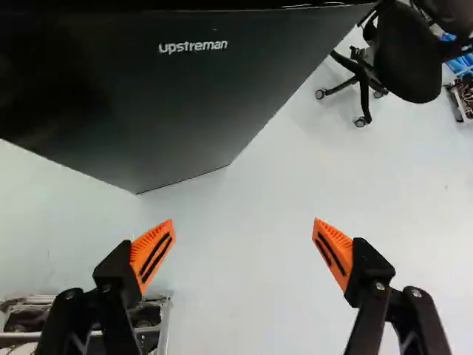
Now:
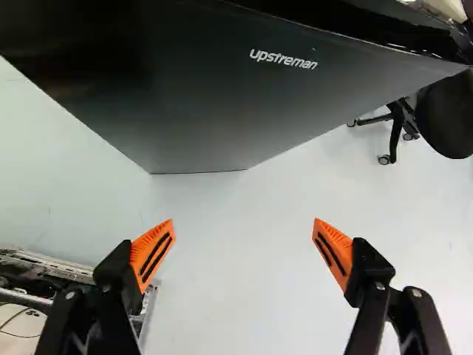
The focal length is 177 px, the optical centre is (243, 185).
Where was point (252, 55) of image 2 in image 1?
[162, 50]
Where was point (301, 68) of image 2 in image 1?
[214, 50]
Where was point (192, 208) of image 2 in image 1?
[186, 215]
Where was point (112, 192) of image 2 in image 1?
[104, 220]
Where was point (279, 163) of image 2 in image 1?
[259, 150]
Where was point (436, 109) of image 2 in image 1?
[393, 60]
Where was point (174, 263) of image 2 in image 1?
[181, 272]
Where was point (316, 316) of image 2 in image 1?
[332, 287]
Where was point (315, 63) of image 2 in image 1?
[225, 42]
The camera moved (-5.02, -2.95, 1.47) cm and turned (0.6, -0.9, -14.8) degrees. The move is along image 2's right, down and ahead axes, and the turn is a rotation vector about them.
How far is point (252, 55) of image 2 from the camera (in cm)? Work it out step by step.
Same point in image 1: (162, 50)
Lens distortion: small
Without the rotation = (162, 50) rotated by (-0.6, 0.9, 14.8) degrees = (202, 38)
Parallax in x = 202 - 252 = -50 px
Pixels from centre = 202 - 243 = -41 px
Depth = (focal length * move right - pixels from centre * move ahead) / parallax = (177 * (-5.02) - (-41) * 1.47) / (-50) = (-888.54 - (-60.27)) / (-50) = -828.27 / (-50) = 16.6 cm
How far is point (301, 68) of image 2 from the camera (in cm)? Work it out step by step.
Same point in image 1: (214, 50)
Lens distortion: small
Without the rotation = (214, 50) rotated by (-0.6, 0.9, 14.8) degrees = (252, 50)
Parallax in x = 252 - 301 = -49 px
Pixels from centre = 252 - 243 = 9 px
Depth = (focal length * move right - pixels from centre * move ahead) / parallax = (177 * (-5.02) - 9 * 1.47) / (-49) = (-888.54 - 13.23) / (-49) = -901.77 / (-49) = 18.4 cm
